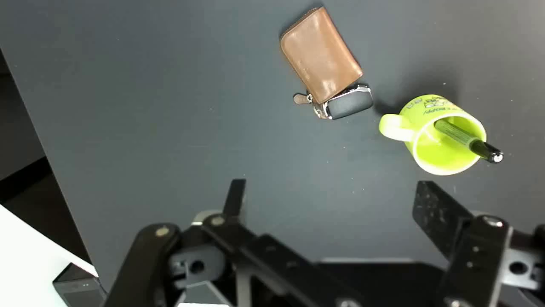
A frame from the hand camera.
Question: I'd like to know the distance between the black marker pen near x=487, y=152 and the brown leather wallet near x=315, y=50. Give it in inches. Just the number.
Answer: 9.8

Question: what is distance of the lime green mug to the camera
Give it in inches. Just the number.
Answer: 18.4

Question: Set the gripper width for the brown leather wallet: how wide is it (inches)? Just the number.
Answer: 3.0

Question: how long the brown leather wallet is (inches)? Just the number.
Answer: 4.5

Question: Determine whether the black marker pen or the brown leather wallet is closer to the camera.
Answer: black marker pen

